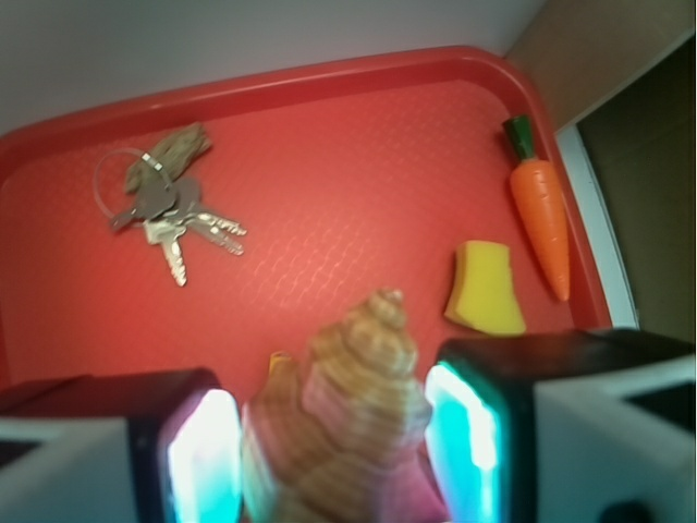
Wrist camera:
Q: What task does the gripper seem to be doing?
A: Picking up or placing a shell
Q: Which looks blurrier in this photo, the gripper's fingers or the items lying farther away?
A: The gripper's fingers
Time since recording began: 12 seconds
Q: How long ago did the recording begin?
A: 12 seconds
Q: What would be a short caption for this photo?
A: Gripper with a seashell above a red tray
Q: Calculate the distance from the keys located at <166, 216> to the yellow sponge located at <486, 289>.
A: 8.0 in
